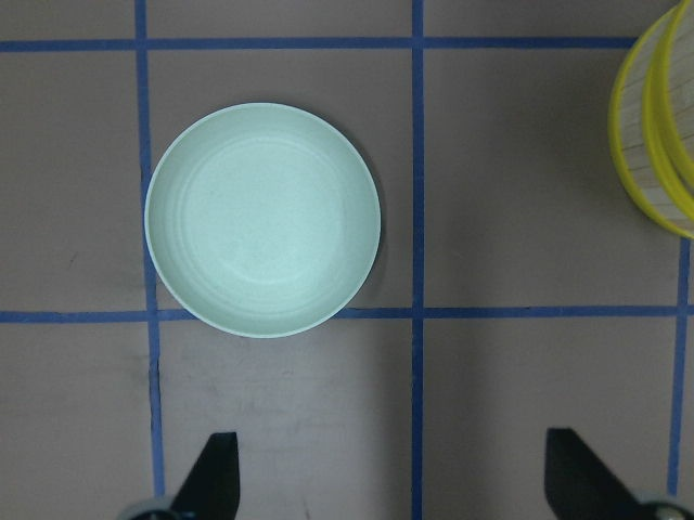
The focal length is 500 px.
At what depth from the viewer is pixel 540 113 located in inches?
17.49

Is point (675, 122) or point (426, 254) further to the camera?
point (426, 254)

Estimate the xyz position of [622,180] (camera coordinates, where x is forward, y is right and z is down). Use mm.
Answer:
(446, 242, -70)

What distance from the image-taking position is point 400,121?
1.459 ft

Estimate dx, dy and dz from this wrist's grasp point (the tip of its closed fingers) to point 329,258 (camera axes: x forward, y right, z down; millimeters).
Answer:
(291, -32, -59)

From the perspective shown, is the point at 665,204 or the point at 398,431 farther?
the point at 398,431

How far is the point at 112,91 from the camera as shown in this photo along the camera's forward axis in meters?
0.442

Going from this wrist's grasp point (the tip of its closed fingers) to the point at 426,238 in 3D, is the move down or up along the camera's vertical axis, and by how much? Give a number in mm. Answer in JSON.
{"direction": "up", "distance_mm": 77}

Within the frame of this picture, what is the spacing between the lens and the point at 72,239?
0.453 metres

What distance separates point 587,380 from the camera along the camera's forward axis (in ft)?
1.521

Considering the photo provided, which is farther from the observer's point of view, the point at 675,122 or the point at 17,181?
the point at 17,181

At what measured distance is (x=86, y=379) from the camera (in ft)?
1.520

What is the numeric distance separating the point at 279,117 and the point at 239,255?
0.413 feet

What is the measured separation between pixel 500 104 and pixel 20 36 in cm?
42.8

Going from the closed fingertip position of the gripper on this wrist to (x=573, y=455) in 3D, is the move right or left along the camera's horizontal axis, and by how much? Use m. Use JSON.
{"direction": "right", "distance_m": 0.046}

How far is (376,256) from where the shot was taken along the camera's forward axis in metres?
0.454

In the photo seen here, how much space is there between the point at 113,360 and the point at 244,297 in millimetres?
136

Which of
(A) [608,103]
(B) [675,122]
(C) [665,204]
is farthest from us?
(A) [608,103]

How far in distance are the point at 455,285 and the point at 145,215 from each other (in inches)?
10.93

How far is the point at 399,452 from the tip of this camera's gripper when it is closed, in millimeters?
333

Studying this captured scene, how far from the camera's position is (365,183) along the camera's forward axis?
429 mm

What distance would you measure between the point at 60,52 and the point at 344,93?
25.3 centimetres

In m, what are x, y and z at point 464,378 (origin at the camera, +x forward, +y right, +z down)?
(0.463, 0.104, 0.111)

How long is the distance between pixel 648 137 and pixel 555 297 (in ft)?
0.505

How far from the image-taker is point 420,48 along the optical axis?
43.9cm

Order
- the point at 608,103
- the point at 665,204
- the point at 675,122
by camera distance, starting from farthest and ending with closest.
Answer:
the point at 608,103, the point at 665,204, the point at 675,122

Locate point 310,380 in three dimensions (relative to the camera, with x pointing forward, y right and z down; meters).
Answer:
(0.463, -0.038, 0.113)
